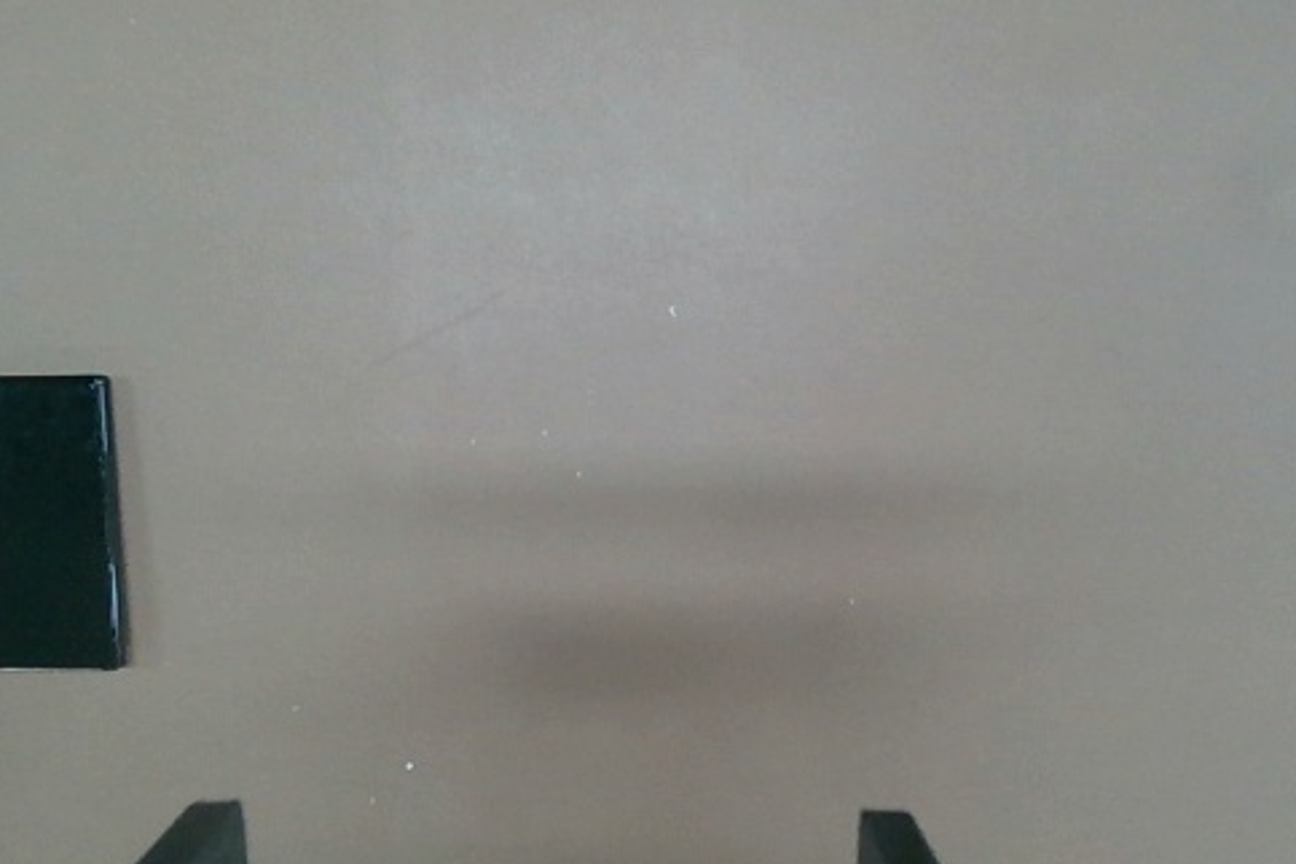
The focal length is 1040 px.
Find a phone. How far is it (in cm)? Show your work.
Location: (44, 444)
Endpoints: (38, 378), (58, 667)
Size in pixels = √((58 − 38)² + (667 − 378)²) = 290 px
True size ≈ 15.4 cm
Depth = focal length × true size ÷ size in pixels = 1040 × 15.4 ÷ 290 = 55.2 cm
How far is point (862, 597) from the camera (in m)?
0.55
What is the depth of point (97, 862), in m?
0.57
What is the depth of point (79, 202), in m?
0.53
